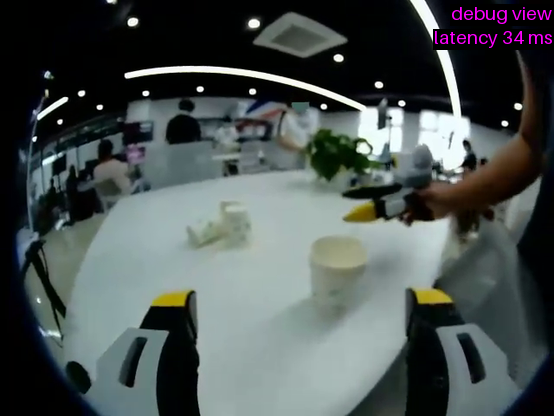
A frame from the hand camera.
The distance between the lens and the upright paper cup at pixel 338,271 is 19 cm.
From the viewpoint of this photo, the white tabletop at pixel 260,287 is 28 cm away.
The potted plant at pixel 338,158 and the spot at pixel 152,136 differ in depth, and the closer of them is the potted plant at pixel 338,158.
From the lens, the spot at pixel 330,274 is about 19 cm away.
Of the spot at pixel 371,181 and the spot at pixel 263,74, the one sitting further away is the spot at pixel 263,74.
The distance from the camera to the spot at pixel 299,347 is 18 cm.
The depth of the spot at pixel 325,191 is 89 cm.
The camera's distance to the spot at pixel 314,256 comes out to 21 cm.
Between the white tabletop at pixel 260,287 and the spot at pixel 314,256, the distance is 13 cm.
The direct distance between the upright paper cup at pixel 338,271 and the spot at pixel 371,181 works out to 74 cm.
